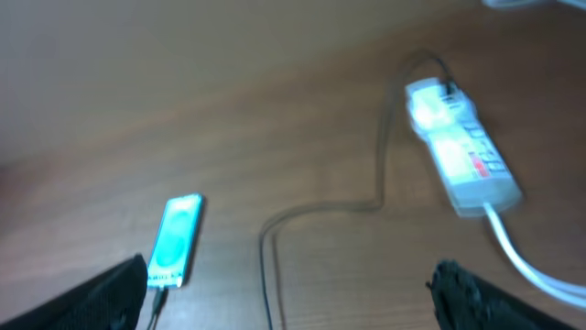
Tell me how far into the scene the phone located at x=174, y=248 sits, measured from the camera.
43.7 cm.
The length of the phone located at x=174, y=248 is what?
14.6 cm.
